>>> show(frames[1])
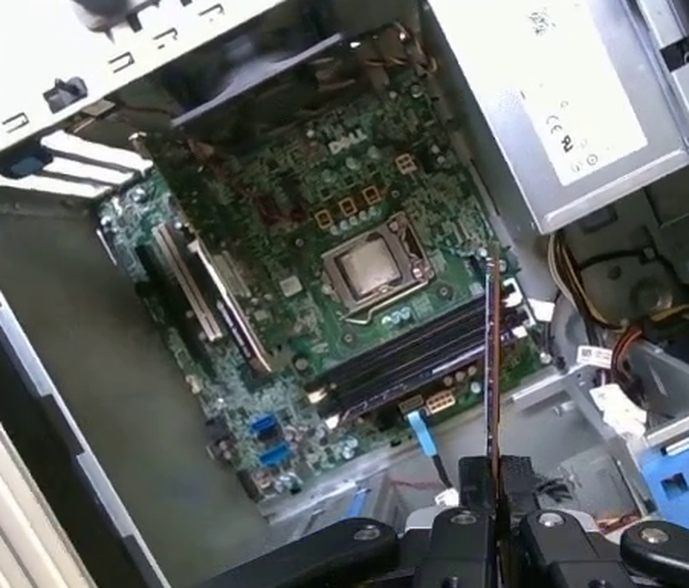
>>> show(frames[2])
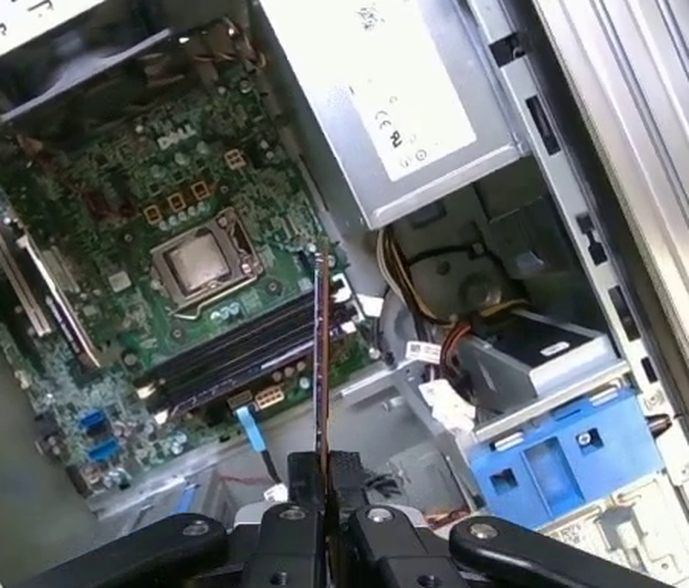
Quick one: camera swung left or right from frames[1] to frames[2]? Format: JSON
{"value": "right"}
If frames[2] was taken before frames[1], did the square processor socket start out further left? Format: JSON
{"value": "yes"}
